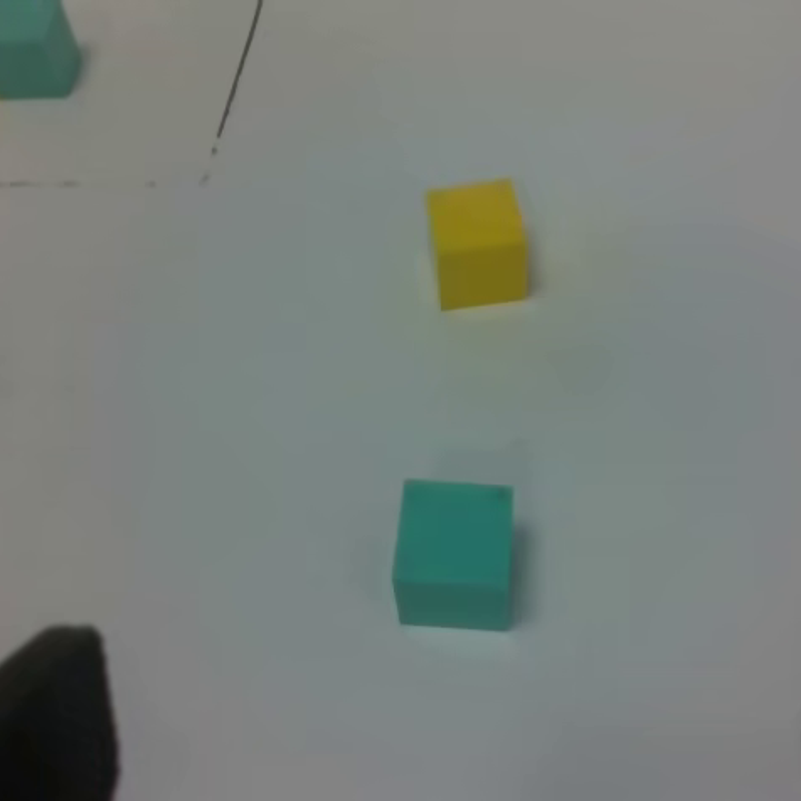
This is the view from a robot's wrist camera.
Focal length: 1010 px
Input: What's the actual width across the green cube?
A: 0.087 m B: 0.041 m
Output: B
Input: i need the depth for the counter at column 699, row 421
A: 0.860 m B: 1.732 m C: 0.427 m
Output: C
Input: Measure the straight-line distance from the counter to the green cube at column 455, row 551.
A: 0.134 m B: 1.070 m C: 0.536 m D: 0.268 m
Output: A
